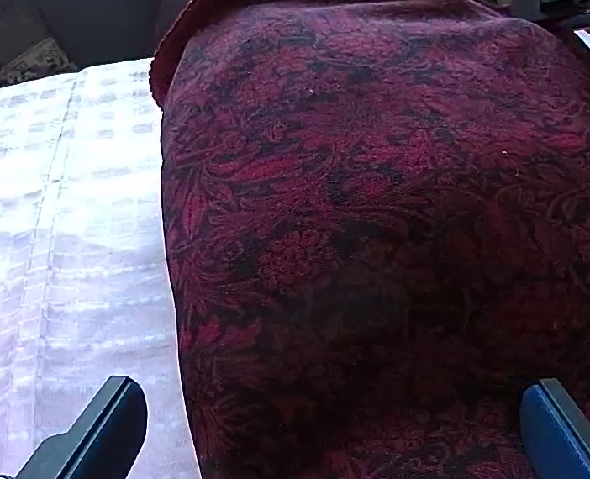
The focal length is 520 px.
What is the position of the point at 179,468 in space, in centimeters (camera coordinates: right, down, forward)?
(-3.8, 7.3, 15.1)

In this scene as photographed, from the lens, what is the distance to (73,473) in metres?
0.077

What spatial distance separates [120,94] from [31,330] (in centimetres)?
21.3

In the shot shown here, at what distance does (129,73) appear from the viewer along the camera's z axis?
375 millimetres

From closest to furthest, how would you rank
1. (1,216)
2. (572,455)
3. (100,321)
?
(572,455), (100,321), (1,216)

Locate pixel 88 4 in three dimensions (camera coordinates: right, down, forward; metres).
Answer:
(-0.439, -0.487, 0.940)

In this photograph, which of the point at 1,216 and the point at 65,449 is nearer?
the point at 65,449

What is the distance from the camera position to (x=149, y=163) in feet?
0.919

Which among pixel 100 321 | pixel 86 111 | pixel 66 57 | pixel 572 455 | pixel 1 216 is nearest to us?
pixel 572 455

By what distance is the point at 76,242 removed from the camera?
22.9 centimetres

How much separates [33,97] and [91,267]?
209mm

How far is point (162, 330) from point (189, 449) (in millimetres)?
52

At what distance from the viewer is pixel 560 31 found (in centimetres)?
20.4

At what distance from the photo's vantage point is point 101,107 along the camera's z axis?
1.084 ft

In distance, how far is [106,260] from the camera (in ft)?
0.725

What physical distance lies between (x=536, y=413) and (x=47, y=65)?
1.081 meters

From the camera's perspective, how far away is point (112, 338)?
0.189 m

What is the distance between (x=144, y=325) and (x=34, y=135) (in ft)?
0.615

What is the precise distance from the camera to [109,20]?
96.4 cm

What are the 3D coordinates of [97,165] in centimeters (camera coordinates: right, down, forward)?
(-11.3, -4.2, 27.8)

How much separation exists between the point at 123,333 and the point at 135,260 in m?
0.041

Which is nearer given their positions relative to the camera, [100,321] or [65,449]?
[65,449]
